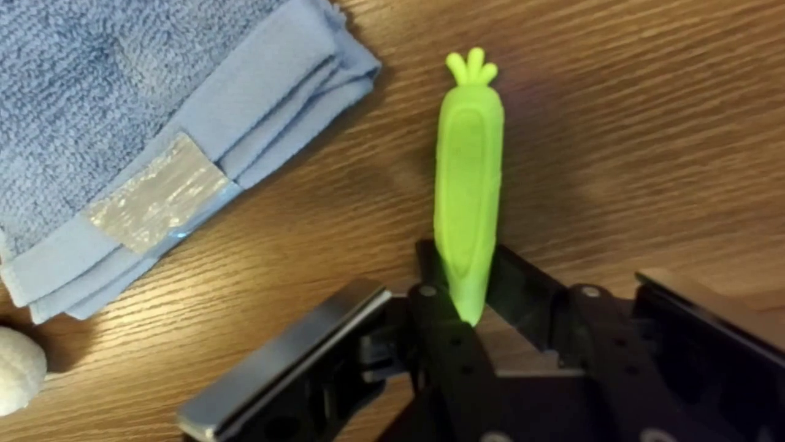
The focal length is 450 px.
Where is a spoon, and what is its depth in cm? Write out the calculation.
Position in the image: (468, 178)
Edges: (434, 185), (499, 188)
Apparent size = sqrt((499 - 434)^2 + (188 - 185)^2) = 65 px
Real size: about 2.0 cm
Depth = focal length * real size / apparent size = 450 * 2.0 / 65 = 13.8 cm
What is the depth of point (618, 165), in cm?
14.5
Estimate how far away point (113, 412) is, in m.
0.221
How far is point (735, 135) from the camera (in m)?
0.137
